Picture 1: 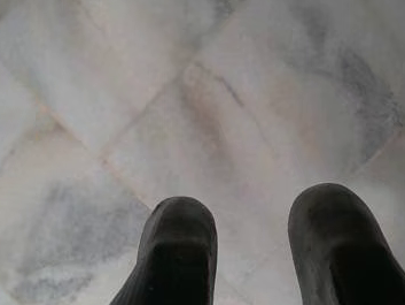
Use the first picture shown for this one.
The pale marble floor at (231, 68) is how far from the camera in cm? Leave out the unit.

67.6

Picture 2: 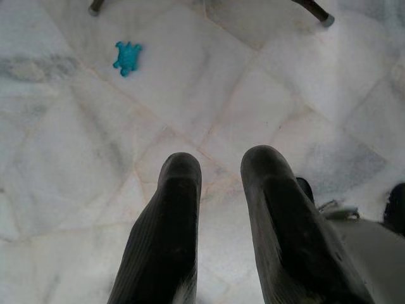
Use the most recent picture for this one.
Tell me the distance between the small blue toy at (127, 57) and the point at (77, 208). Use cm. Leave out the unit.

43.2

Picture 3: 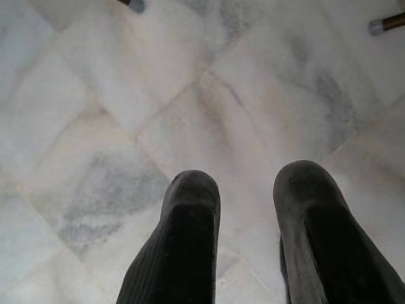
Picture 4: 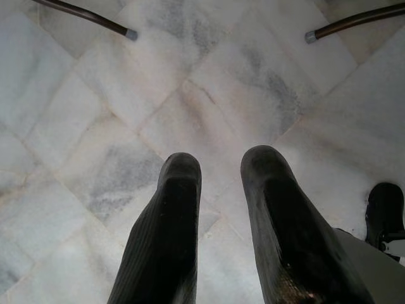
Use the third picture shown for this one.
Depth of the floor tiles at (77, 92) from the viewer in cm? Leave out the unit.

73.5

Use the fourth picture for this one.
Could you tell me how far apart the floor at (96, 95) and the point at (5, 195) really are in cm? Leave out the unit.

40.8

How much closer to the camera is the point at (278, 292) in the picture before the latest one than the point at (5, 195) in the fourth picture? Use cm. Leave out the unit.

13.8

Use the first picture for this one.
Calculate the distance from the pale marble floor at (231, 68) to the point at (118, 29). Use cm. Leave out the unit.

18.1

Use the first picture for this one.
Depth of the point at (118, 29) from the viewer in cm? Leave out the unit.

71.6

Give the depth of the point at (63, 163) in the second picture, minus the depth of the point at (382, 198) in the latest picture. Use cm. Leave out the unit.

13.6

